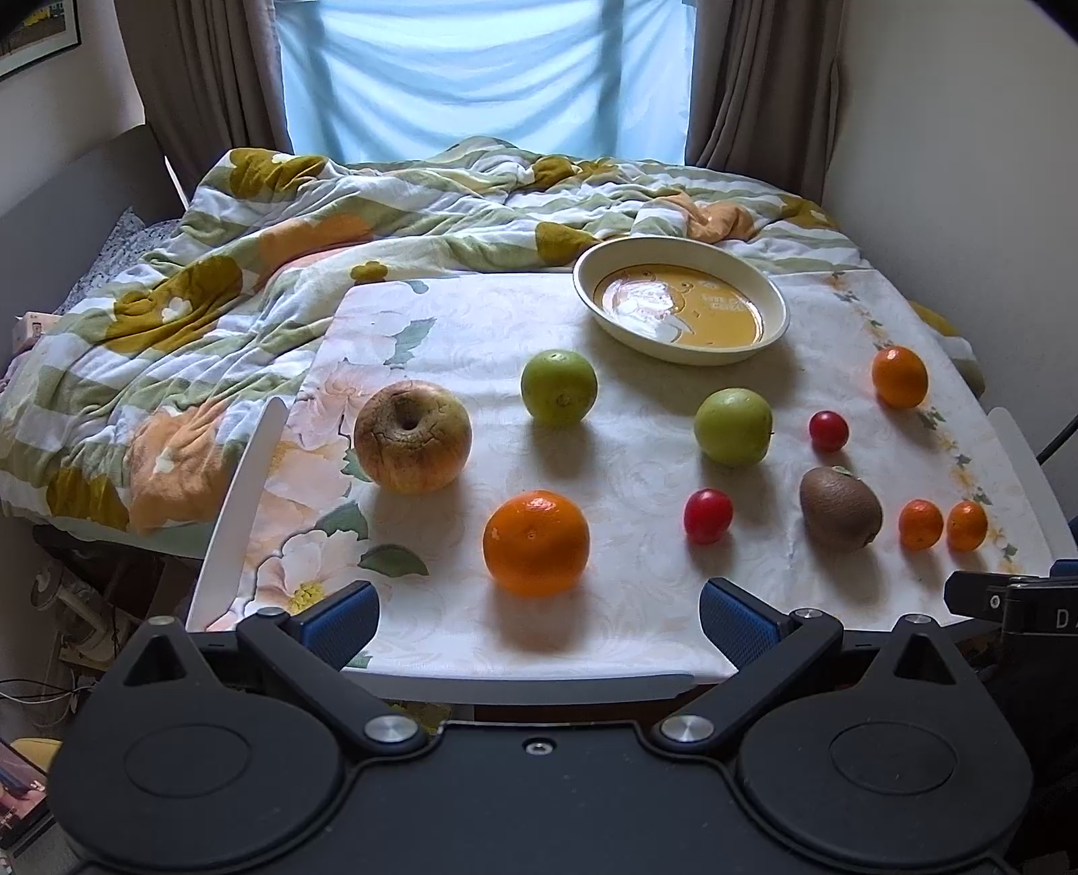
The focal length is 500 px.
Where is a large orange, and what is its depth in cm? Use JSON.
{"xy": [537, 542], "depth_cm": 24.4}
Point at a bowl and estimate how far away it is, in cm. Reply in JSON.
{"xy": [619, 253], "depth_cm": 45.8}
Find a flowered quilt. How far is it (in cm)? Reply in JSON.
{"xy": [129, 417], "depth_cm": 61.0}
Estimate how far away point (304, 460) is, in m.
0.326
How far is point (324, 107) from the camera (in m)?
1.172
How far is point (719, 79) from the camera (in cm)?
105.6
